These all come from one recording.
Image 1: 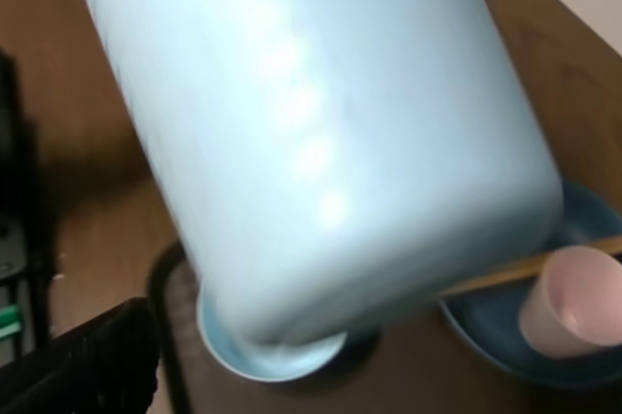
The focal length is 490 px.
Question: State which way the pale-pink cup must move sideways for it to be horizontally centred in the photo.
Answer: Left

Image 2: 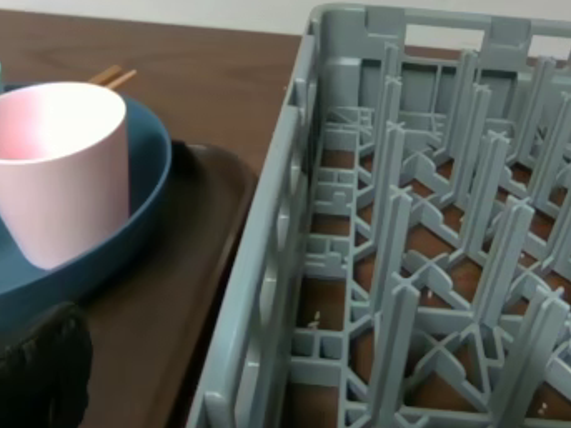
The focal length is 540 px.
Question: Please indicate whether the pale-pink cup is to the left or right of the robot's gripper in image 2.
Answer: Left

